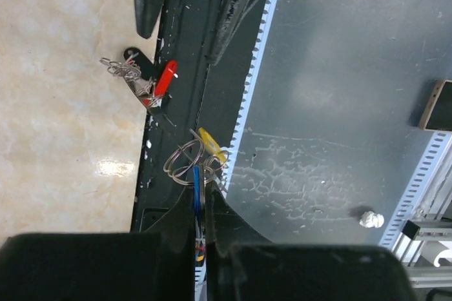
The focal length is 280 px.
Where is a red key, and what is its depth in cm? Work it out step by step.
Pixel: (165, 78)
Edge pixels: (157, 97), (175, 60)
Size in pixels = √((175 - 157)² + (97 - 60)²) = 41 px
Physical size ≈ 4.9 cm
Depth = focal length · physical size / size in pixels = 280 · 4.9 / 41 = 33.5 cm
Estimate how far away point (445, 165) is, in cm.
50.1
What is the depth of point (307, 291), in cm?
3.0
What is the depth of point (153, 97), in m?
0.346
